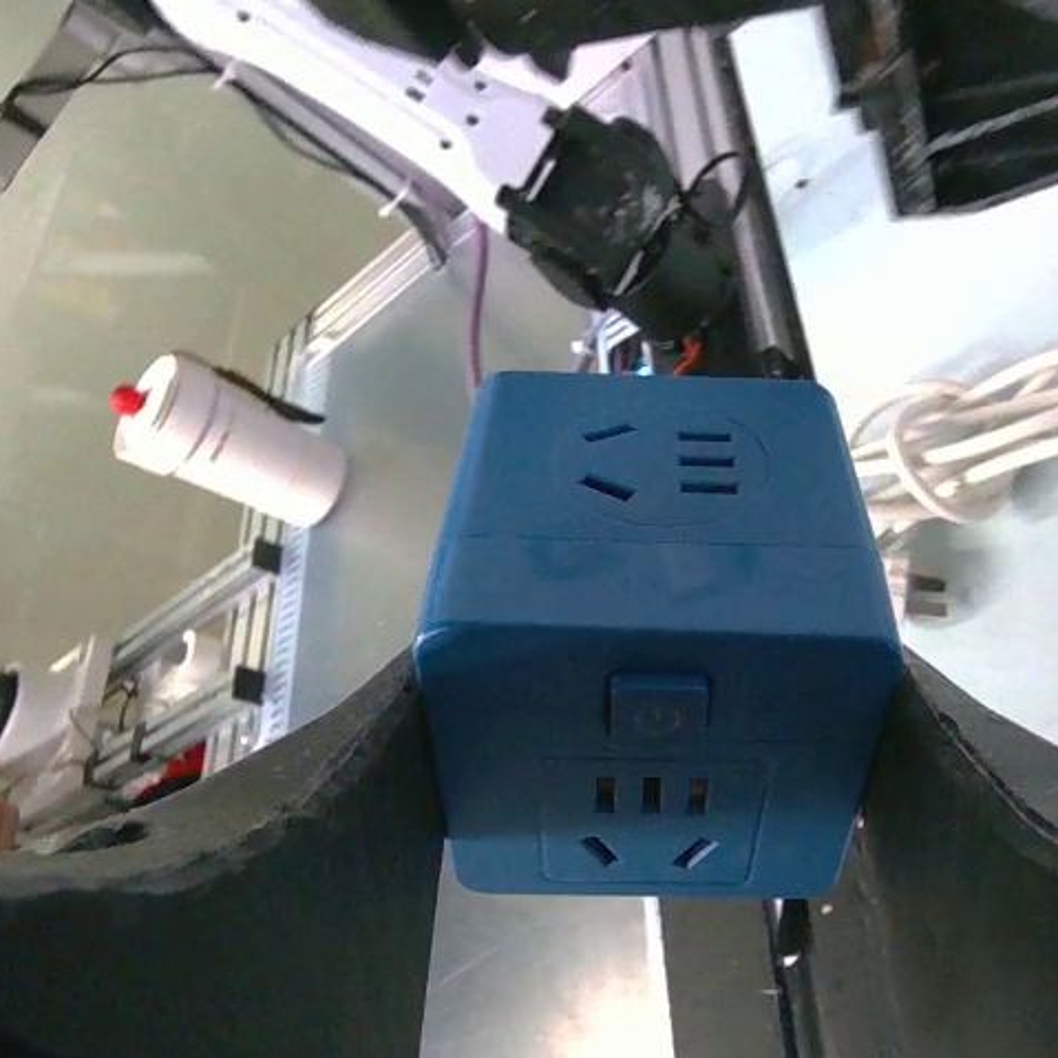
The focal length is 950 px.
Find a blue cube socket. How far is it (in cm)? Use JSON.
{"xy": [659, 652], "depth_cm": 11.1}
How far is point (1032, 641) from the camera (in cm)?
38.8
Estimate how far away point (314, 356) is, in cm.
96.2
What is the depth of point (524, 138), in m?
0.476
